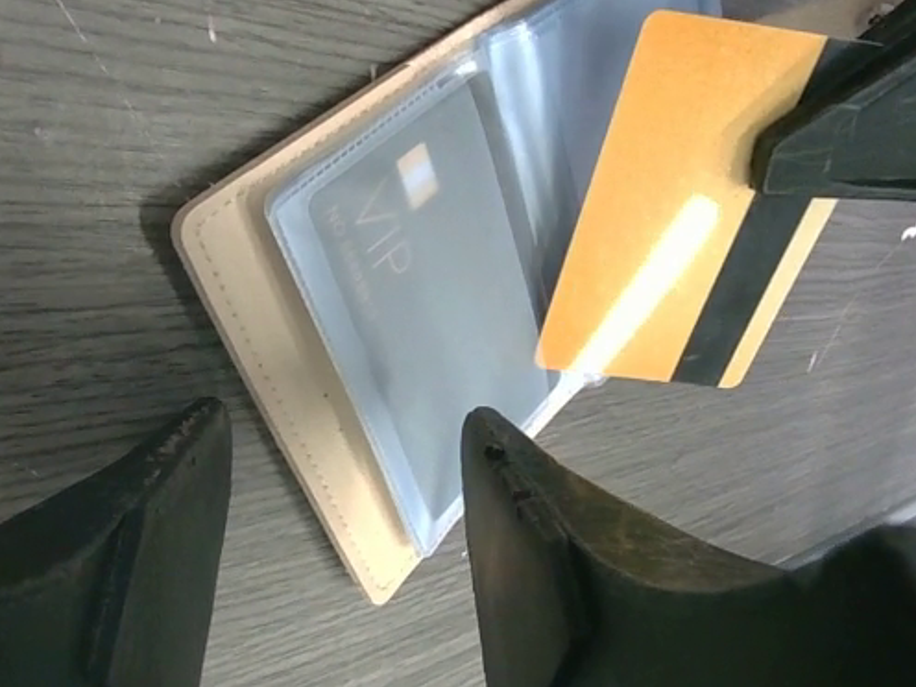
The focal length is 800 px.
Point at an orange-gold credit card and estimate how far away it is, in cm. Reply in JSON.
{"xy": [689, 250], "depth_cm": 17.4}
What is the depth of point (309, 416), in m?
0.156
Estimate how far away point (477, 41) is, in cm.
16.1
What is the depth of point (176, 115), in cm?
13.1
